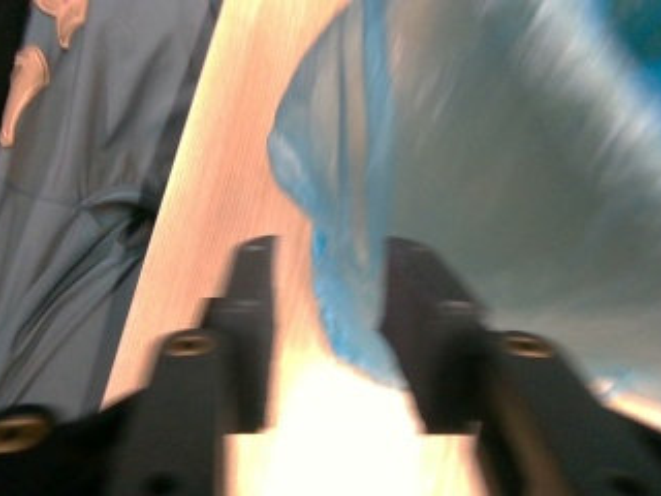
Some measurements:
delta depth the spot at x=166, y=151 vs the spot at x=343, y=346 (mm)?
Answer: 112 mm.
Could you work out the distance between the spot at x=27, y=158 and the spot at x=261, y=205 (mm)?
Answer: 191 mm.
ok so the spot at x=110, y=335 and the spot at x=312, y=234, which one is further away from the camera in this shot
Answer: The spot at x=110, y=335.
At what distance from the camera does the spot at x=27, y=158 appear (mm)?
Answer: 313 mm.
Is the spot at x=261, y=205 set back farther from the camera than the spot at x=36, y=81?
Answer: Nope.
The spot at x=312, y=234 from the spot at x=166, y=151, distance (mm)?
Answer: 183 mm.
What's the straight distance from the spot at x=343, y=346 over to the spot at x=110, y=335 (mm)?
Answer: 183 mm.
